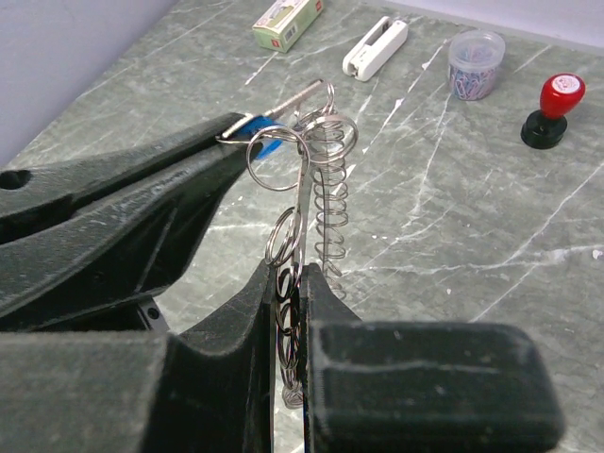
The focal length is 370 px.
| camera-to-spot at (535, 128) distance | 395 mm |
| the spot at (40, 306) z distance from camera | 117 mm |
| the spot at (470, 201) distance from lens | 398 mm |
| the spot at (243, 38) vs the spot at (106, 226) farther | The spot at (243, 38) |
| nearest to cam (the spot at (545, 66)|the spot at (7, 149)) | The spot at (545, 66) |
